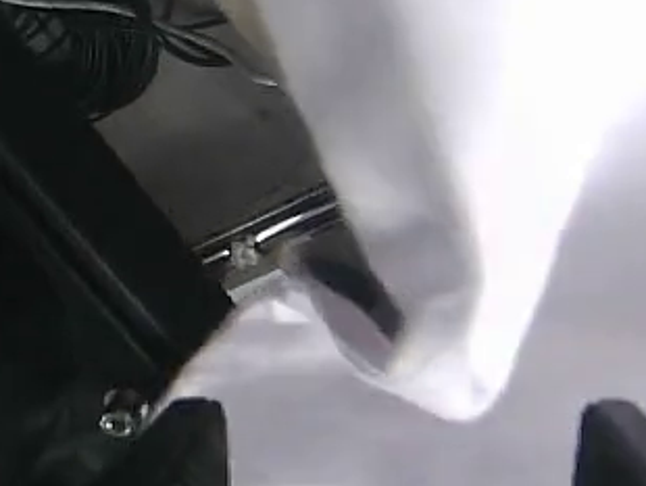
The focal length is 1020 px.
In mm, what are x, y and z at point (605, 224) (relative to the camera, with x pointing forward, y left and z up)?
(182, -51, 3)

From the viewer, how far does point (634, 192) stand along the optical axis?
0.177m

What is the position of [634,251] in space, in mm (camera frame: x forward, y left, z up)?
(184, -57, -2)

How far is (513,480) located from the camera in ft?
0.661

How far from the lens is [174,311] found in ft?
0.645

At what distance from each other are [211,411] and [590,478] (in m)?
0.041

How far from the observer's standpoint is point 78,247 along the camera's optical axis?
0.185m

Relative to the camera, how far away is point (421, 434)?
0.677 ft

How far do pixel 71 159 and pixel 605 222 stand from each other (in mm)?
95

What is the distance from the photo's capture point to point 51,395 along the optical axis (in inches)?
7.12

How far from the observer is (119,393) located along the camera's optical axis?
0.203 metres

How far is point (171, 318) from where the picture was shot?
0.644 ft

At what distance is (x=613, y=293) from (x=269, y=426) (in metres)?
0.072

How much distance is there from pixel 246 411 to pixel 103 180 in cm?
5.4

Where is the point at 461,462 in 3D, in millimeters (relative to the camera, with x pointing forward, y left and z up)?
(205, -28, -43)

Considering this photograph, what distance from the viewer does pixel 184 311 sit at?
0.200 metres
